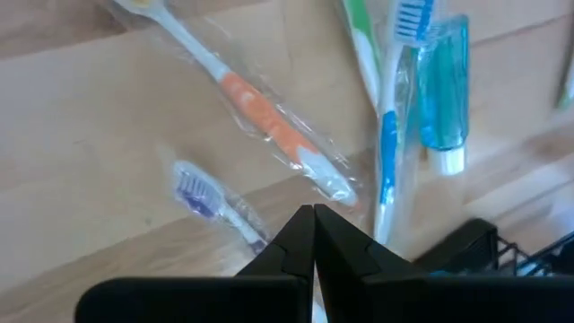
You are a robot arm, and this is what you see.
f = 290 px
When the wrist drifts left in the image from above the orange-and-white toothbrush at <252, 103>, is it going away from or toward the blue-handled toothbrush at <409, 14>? away from
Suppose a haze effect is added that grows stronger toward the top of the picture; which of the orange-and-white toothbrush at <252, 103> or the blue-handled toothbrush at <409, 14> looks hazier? the blue-handled toothbrush
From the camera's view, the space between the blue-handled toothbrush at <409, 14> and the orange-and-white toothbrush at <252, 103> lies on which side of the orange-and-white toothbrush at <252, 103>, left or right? right
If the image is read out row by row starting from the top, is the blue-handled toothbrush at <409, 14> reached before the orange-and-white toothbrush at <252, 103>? yes
